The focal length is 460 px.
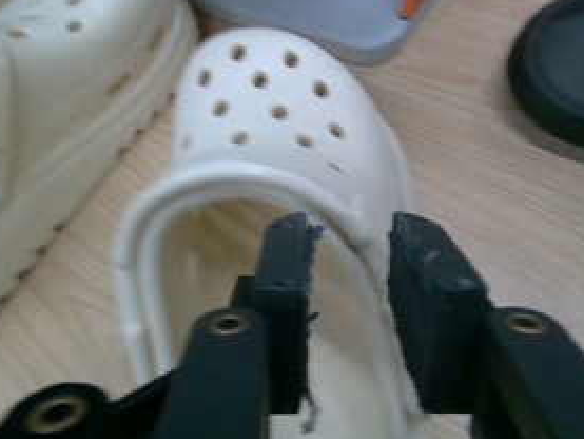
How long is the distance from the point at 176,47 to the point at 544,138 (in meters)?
0.217

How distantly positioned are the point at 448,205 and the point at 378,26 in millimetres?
120

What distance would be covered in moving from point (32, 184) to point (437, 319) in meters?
0.231

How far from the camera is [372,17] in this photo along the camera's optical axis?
273mm

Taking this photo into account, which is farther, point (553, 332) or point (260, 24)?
point (260, 24)

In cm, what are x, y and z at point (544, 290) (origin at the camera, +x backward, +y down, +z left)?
(-19.3, 3.1, -11.0)

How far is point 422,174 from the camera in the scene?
23.2cm

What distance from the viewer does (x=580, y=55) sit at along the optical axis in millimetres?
220

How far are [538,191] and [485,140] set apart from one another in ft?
0.124

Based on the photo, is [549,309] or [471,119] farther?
[471,119]

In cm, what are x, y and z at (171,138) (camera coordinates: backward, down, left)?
(-28.0, -4.9, 7.2)

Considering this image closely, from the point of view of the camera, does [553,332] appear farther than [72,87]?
No

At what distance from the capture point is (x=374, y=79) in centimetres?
26.7

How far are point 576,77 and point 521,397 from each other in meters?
0.214

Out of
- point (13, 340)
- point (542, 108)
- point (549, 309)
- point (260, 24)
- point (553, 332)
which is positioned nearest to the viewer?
point (553, 332)

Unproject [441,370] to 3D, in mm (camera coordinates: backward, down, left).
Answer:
(-75, 25, -25)

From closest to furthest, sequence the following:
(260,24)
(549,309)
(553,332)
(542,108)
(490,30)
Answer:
(553,332), (549,309), (542,108), (490,30), (260,24)

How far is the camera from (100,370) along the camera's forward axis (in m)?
0.222

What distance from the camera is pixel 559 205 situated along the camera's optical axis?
0.208m

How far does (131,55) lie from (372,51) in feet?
0.446

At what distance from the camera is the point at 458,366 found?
7.4cm

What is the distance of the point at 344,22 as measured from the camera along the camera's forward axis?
0.277 m

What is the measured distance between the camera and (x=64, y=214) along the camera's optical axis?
10.32 inches
